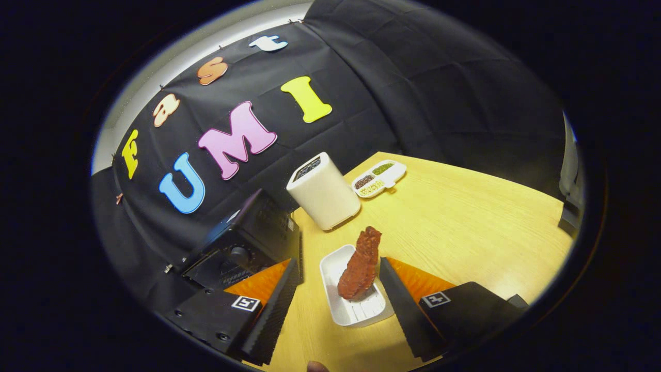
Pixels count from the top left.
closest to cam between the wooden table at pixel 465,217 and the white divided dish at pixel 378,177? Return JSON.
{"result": "wooden table"}
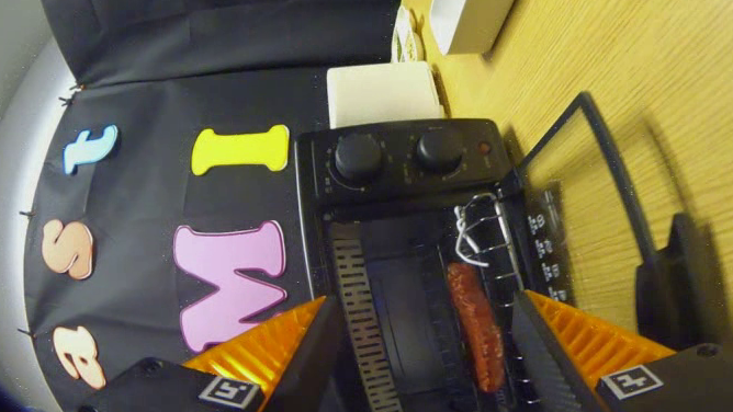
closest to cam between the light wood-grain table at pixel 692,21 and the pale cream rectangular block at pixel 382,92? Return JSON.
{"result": "light wood-grain table"}
